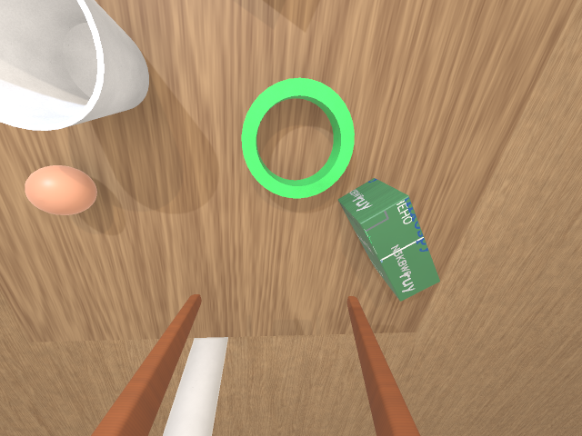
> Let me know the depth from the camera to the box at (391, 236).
about 19.3cm
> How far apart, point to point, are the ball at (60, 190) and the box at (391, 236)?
about 27.7cm
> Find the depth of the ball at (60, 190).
about 17.1cm
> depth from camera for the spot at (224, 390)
about 143.0cm
